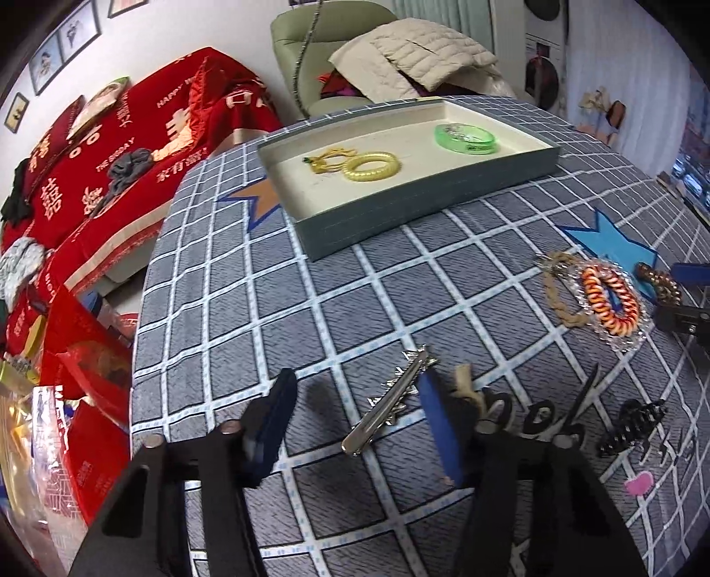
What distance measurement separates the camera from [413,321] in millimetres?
146

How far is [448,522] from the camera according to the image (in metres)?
0.08

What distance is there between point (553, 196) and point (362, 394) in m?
0.25

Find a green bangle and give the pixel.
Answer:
(466, 138)

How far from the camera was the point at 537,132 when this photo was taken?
0.997ft

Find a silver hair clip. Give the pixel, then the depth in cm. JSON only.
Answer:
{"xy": [391, 404], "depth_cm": 11.9}

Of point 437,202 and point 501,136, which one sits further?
point 501,136

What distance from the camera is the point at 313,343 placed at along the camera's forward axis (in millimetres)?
147

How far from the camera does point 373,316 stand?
0.15 meters

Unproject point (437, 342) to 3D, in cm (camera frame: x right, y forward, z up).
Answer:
(4.1, 13.6, -2.0)

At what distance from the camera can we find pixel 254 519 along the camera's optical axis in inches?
3.65

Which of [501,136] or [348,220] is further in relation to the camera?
[501,136]

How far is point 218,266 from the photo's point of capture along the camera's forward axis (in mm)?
200

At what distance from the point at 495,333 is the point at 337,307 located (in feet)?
0.30

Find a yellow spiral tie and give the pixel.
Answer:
(373,167)

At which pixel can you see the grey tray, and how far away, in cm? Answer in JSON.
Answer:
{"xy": [422, 195], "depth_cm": 18.0}

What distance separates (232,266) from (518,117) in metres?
0.53

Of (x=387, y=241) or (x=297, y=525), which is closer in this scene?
(x=297, y=525)

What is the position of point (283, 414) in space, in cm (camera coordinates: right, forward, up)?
(-2.8, 9.4, -4.1)

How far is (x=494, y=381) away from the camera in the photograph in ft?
0.39

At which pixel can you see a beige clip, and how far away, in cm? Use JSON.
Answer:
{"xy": [466, 382], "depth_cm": 11.5}
